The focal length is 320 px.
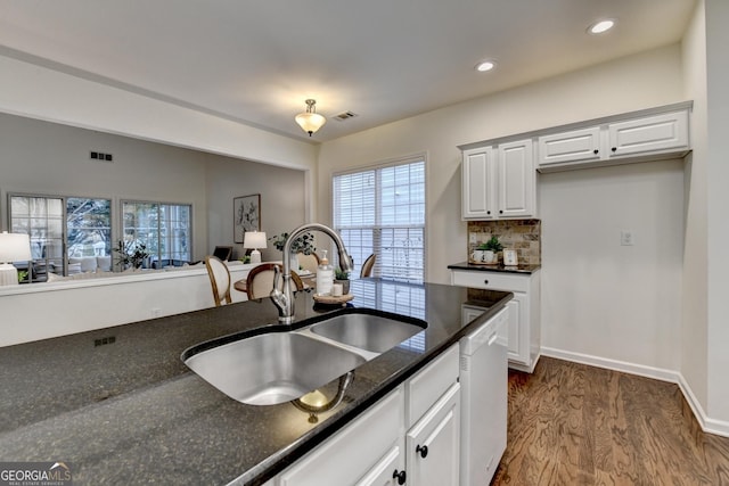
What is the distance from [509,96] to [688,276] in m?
2.24

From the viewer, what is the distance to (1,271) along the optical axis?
9.75 feet

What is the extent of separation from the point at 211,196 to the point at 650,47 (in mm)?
7820

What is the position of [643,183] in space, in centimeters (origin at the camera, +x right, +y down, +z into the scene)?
(239, -51, 279)

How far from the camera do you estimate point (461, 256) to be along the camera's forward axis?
378 centimetres

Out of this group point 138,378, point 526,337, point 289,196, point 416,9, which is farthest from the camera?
point 289,196

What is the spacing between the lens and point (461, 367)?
128cm

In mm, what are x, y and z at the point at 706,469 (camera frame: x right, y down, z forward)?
(1824, 1208, 1731)

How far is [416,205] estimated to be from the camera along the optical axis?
165 inches

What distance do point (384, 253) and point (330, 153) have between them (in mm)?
1875

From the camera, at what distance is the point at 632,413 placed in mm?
2246

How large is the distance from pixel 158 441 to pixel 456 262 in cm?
357

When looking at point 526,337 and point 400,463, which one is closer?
point 400,463

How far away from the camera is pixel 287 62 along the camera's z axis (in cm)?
290

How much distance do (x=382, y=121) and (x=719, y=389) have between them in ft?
13.0

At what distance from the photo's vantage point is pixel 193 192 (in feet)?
24.7

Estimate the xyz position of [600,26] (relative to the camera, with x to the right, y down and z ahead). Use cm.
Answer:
(176, -161, 242)

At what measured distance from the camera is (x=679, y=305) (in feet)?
8.77

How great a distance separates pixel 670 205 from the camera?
8.79ft

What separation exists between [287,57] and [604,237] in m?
3.27

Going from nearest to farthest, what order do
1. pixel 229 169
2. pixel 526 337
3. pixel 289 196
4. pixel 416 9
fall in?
pixel 416 9, pixel 526 337, pixel 289 196, pixel 229 169

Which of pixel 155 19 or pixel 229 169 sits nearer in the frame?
pixel 155 19

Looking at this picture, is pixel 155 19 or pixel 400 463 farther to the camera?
pixel 155 19
